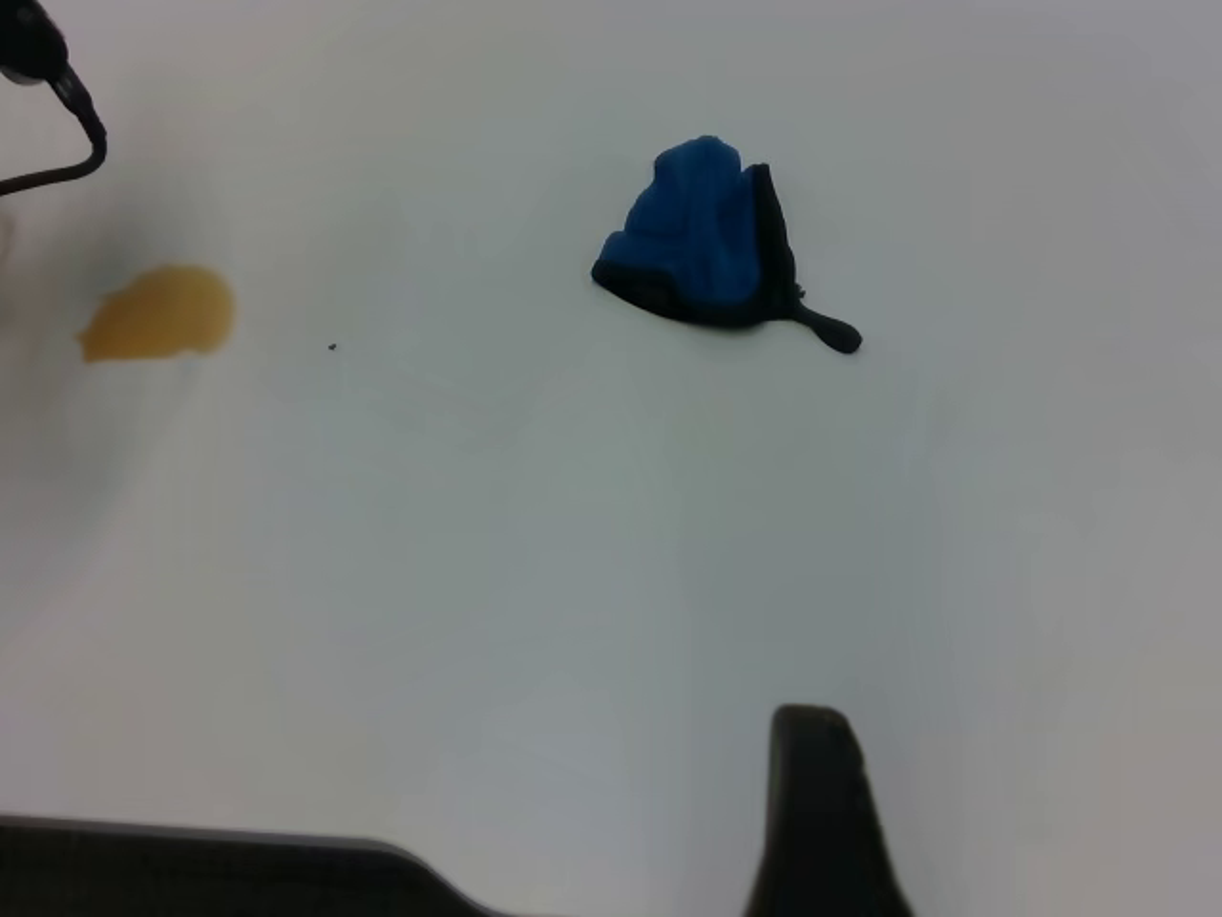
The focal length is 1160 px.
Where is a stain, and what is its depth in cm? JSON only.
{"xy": [176, 310], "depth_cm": 61.2}
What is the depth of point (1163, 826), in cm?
45.2
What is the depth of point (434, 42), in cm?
72.3
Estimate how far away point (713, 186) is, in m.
0.61
